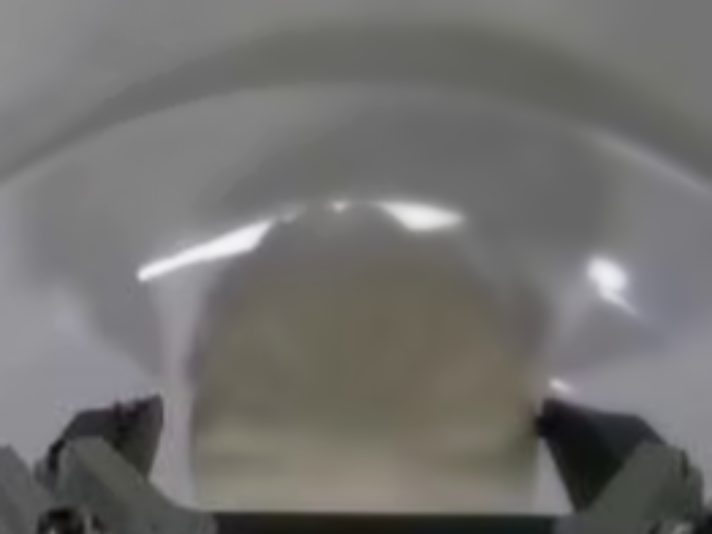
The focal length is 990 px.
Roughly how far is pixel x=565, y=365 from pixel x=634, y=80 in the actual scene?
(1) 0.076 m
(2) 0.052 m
1
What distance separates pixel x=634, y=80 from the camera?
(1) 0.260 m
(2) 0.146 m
1
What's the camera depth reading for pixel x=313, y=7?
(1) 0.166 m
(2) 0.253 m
2
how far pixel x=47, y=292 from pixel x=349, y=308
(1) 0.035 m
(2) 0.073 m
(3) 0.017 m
2
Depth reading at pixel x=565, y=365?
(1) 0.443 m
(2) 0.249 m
2
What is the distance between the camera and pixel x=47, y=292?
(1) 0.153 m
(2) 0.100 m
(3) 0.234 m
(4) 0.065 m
3
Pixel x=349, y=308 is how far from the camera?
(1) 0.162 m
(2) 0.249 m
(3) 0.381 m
2
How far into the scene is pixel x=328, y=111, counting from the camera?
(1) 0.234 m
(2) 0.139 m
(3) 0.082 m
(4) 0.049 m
1
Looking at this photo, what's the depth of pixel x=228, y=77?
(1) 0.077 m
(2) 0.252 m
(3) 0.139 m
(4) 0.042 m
2
